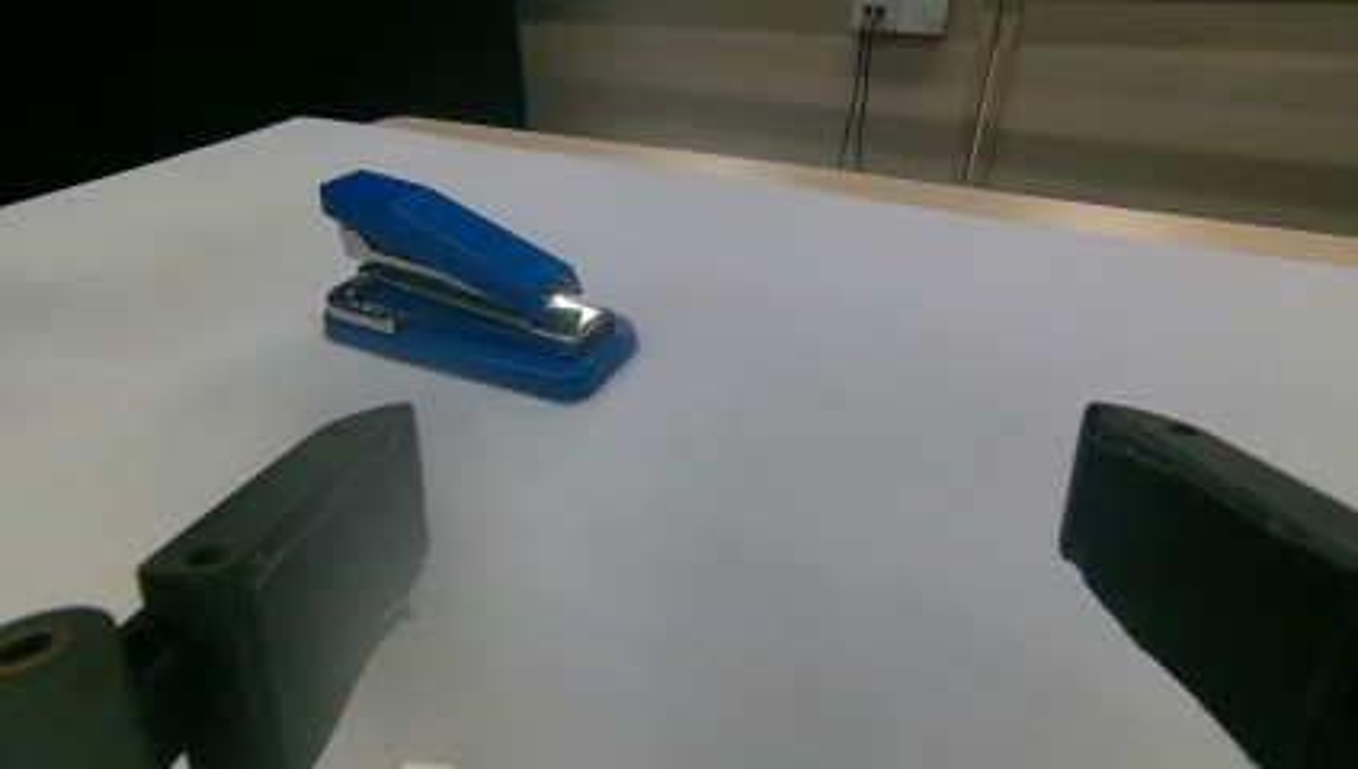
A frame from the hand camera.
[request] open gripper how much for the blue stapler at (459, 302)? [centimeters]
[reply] Around 5.9 cm across.
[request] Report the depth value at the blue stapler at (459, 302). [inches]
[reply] Depth: 10.7 in.
